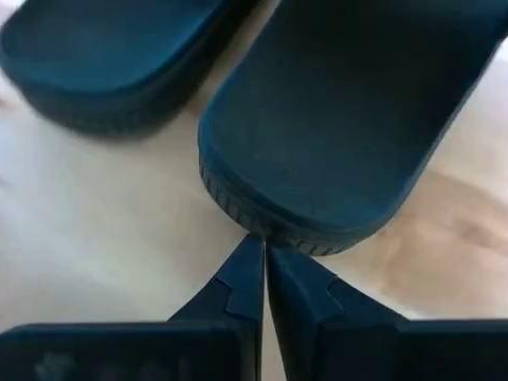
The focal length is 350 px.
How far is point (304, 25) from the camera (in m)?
0.135
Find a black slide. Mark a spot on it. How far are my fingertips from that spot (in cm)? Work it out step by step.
Where the fingertips would meet: pixel (273, 249), depth: about 10.9 cm
Black slide: pixel (333, 107), depth: about 12.4 cm
Ahead = object depth - fingertip depth = 12.4 - 10.9 = 1.5 cm
Right of the fingertips: about 2.3 cm
Down from the fingertips: about -4.8 cm
Total distance = sqrt(ahead^2 + right^2 + down^2) = sqrt(1.5^2 + 2.3^2 + (-4.8)^2) = 5.5 cm
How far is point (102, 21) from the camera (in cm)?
13.9
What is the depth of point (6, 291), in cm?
13.2
